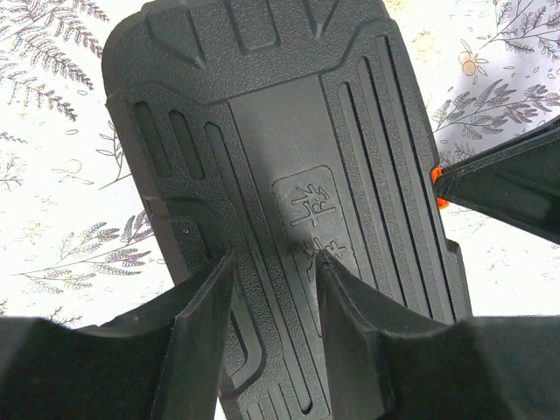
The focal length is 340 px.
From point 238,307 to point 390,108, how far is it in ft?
0.371

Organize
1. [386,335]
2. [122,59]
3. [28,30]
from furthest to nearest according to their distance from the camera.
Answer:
[28,30] > [122,59] > [386,335]

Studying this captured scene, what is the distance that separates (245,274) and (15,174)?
0.143m

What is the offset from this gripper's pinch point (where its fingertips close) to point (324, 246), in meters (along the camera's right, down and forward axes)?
(0.023, -0.004, 0.007)

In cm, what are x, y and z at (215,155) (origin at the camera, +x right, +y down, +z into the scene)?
(-2.7, -2.5, 14.1)

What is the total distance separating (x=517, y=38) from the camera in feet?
0.793

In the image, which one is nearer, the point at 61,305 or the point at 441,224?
the point at 441,224

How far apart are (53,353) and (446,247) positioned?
17.0 cm

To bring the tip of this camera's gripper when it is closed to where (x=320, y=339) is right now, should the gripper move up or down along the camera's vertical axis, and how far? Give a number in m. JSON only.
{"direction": "down", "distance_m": 0.040}

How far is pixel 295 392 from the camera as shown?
0.160 meters

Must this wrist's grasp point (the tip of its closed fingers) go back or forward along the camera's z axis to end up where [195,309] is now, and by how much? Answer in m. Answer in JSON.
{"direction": "back", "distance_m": 0.064}

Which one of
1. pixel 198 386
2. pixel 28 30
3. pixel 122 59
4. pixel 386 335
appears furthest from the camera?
pixel 28 30

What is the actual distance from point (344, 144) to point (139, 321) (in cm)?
11.2

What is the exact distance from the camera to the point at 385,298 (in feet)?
0.303

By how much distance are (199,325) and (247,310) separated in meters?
0.065

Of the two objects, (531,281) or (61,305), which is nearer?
(61,305)

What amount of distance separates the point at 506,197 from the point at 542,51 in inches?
5.52

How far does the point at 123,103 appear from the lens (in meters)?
0.132

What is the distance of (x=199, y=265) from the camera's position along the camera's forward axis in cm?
14.4

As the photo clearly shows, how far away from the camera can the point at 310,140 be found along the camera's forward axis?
0.149 metres

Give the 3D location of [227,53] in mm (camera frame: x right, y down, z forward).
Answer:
(-22, -66, 137)

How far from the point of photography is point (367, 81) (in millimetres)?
152

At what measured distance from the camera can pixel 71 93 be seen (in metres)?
0.186

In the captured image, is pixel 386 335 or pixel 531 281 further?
pixel 531 281

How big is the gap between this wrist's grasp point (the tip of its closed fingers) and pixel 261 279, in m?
0.011

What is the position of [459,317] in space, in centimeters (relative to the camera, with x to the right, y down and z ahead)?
(9.1, 5.2, 17.3)

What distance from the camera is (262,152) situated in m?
0.144
